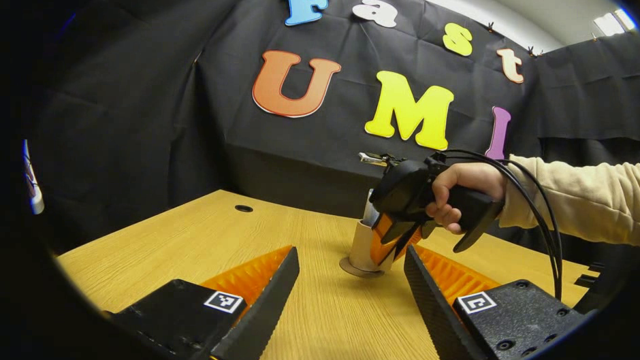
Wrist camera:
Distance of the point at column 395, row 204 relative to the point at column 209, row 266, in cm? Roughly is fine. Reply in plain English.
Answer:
The point at column 209, row 266 and the point at column 395, row 204 sit about 28 centimeters from each other.
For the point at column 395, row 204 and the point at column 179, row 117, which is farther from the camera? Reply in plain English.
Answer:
Ranking the point at column 395, row 204 and the point at column 179, row 117 by depth, the farther comes out as the point at column 179, row 117.
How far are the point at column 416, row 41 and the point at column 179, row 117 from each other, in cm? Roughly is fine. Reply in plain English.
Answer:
Going straight from the point at column 416, row 41 to the point at column 179, row 117 covers 100 centimeters.
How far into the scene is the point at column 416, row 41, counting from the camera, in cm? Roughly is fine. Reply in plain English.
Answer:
In this image, the depth of the point at column 416, row 41 is roughly 70 centimeters.
